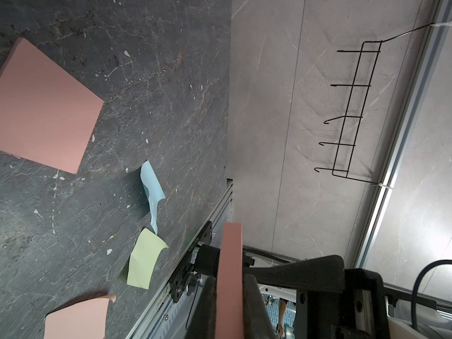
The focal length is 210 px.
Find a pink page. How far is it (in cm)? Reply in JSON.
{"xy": [37, 116], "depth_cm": 16.6}
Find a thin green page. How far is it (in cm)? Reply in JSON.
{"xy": [150, 244], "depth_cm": 34.2}
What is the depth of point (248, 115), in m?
0.684
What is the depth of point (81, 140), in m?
0.203
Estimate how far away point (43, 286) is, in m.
0.193
